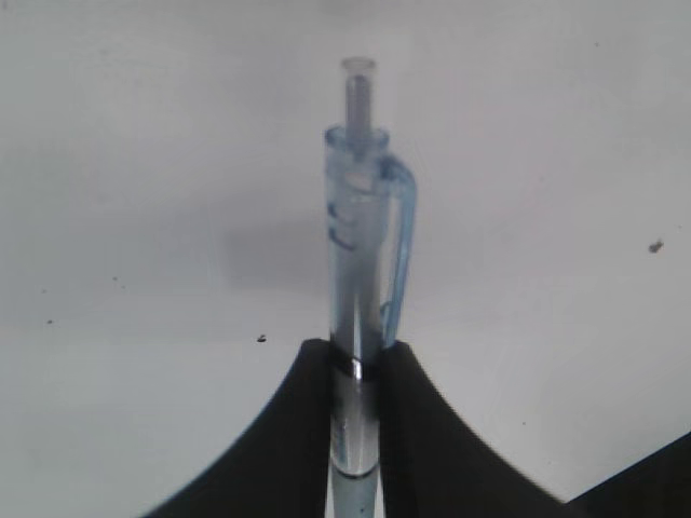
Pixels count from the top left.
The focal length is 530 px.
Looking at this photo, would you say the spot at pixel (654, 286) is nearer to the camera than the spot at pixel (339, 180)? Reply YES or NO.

NO

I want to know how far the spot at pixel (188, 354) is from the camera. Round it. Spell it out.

seventeen centimetres

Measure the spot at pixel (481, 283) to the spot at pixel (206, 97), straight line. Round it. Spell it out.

ten centimetres

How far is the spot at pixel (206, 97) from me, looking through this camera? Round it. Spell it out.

fourteen centimetres

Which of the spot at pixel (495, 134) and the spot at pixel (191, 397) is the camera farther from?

the spot at pixel (191, 397)

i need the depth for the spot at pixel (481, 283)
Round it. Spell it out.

seventeen centimetres

